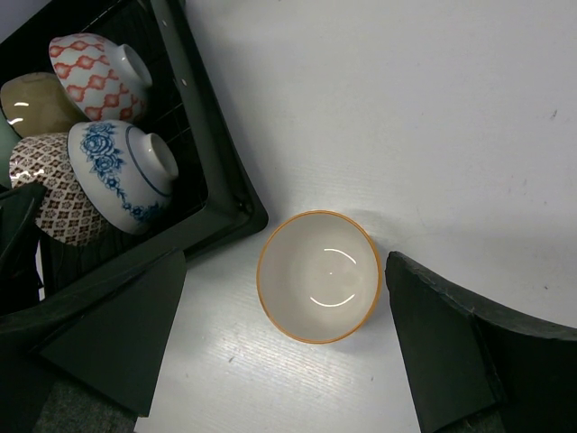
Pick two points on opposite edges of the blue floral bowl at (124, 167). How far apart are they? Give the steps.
Real size ≈ 8.1 cm
Edge pixels: (89, 198), (153, 135)
Size in pixels = √((153 - 89)² + (198 - 135)²) = 90 px
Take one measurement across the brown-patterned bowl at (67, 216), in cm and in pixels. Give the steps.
Real size ≈ 10.6 cm
Edge pixels: (29, 137), (78, 245)
Size in pixels = √((78 - 29)² + (245 - 137)²) = 119 px
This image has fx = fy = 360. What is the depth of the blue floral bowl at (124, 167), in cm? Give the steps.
Distance = focal length × real size / size in pixels = 360 × 8.1 / 90 = 32.4 cm
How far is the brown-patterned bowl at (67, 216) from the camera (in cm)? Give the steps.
Distance = focal length × real size / size in pixels = 360 × 10.6 / 119 = 32.1 cm
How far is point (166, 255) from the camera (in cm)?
13.3
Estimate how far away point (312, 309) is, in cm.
35.0
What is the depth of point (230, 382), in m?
0.364
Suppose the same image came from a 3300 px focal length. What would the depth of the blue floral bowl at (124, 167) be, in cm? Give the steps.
Distance = focal length × real size / size in pixels = 3300 × 8.1 / 90 = 297.0 cm
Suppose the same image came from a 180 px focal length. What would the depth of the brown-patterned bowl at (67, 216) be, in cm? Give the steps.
Distance = focal length × real size / size in pixels = 180 × 10.6 / 119 = 16.0 cm
